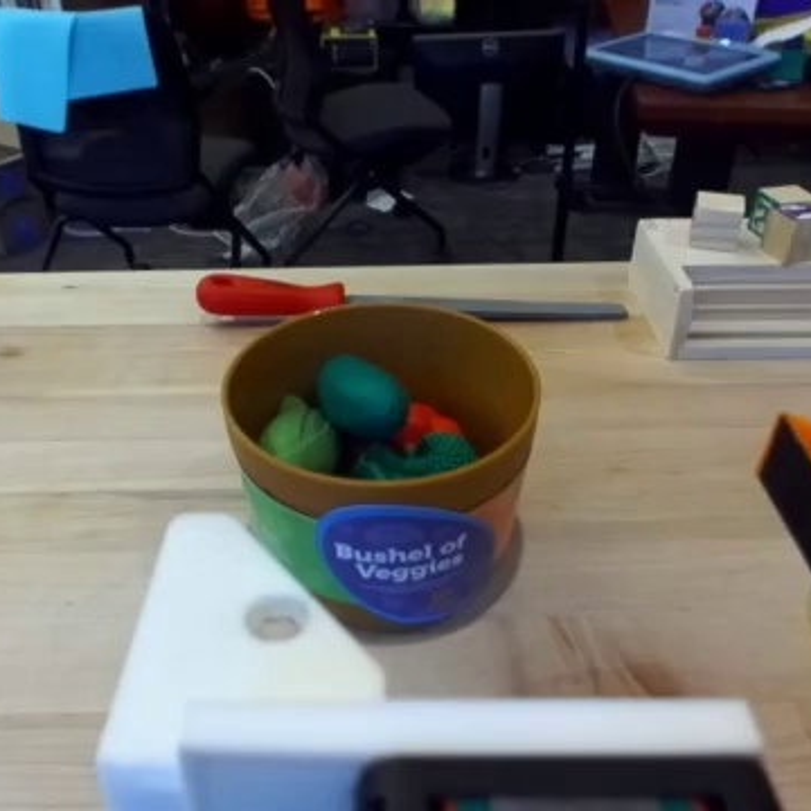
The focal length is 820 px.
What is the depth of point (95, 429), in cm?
49.5
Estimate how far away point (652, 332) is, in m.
0.574
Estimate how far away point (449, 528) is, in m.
0.321
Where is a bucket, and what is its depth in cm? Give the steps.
Position in the image: (393, 548)
Opposite edges: (242, 467), (523, 467)
Size in the image = 523 - 242 = 281 px
Real size ≈ 11.2 cm
Depth = focal length · real size / size in the image = 820 · 11.2 / 281 = 32.7 cm
